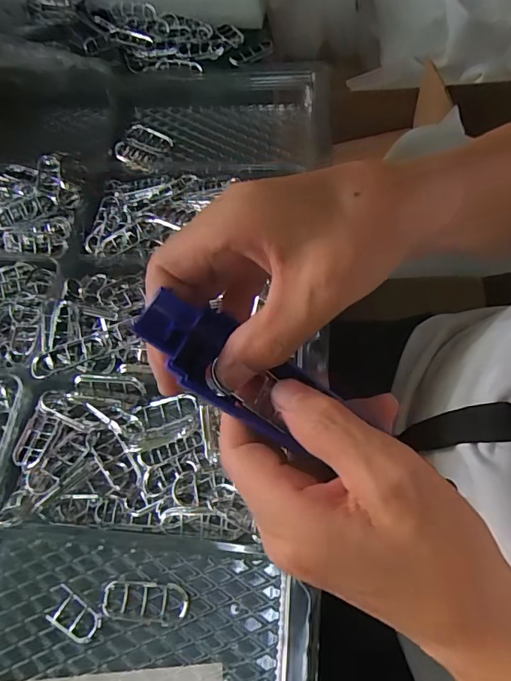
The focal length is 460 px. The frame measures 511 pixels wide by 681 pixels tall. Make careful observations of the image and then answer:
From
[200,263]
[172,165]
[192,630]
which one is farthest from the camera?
[172,165]

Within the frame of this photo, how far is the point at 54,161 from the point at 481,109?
92.5 centimetres

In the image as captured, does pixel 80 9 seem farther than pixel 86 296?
Yes

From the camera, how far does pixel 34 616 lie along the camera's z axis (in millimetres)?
291

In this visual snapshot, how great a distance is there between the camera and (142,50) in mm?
513

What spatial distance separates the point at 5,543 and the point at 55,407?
0.308ft

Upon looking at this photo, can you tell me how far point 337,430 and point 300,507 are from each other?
1.30 inches

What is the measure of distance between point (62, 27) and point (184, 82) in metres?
0.170

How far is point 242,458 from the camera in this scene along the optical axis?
20.1 centimetres

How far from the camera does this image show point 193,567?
0.969ft

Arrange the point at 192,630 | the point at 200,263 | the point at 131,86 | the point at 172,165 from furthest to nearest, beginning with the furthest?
1. the point at 131,86
2. the point at 172,165
3. the point at 192,630
4. the point at 200,263

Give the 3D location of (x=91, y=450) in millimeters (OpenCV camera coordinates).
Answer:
(-115, 77, 322)

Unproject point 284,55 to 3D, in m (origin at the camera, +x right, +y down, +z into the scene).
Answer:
(0.073, -0.715, 1.156)

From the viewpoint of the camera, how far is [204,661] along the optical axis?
0.896ft

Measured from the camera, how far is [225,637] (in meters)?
0.277

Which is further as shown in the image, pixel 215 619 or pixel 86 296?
pixel 86 296

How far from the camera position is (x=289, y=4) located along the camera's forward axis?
3.383ft

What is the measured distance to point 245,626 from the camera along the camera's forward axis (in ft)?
0.911

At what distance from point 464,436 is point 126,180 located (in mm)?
362

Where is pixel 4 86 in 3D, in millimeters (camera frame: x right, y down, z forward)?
(-264, -268, 485)

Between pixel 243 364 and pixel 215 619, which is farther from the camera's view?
pixel 215 619

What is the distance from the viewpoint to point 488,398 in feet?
1.012

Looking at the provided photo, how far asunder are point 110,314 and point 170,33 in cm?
36.3
